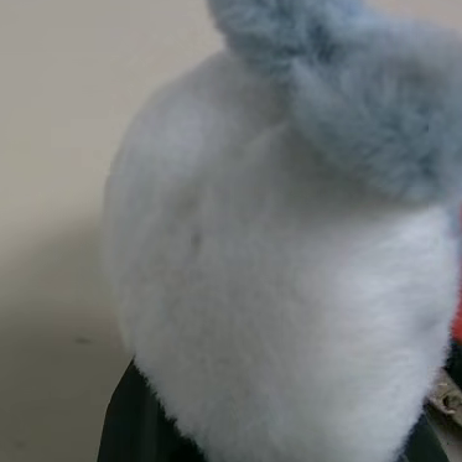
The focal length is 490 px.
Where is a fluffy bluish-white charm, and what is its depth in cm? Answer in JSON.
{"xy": [287, 322], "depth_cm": 5.5}
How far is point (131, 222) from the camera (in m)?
0.071
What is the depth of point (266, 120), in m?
0.060
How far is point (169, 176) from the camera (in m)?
0.068
